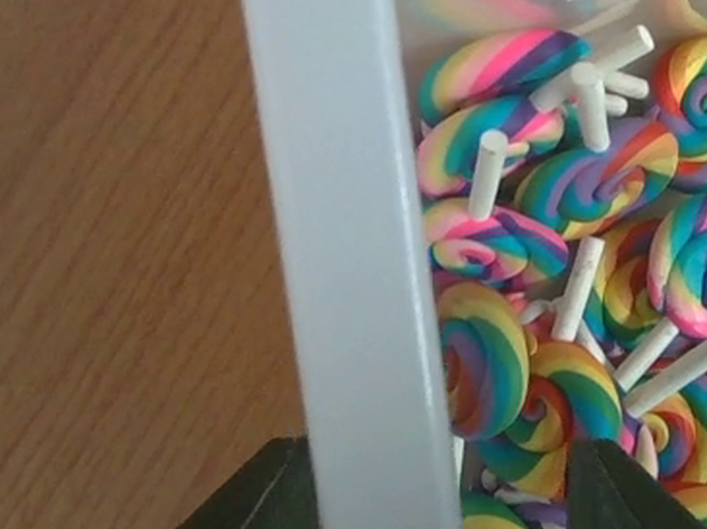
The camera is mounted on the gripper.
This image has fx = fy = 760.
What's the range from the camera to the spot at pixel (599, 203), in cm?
I'd say 11.2 cm.

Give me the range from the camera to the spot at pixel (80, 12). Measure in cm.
Looks like 12.7 cm.

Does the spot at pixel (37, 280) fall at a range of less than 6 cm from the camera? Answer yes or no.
No.

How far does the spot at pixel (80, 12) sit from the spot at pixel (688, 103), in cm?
Around 10.2 cm, point to point.

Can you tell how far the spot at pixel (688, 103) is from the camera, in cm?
Looks like 11.9 cm.

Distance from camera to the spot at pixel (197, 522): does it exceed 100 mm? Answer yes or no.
No.

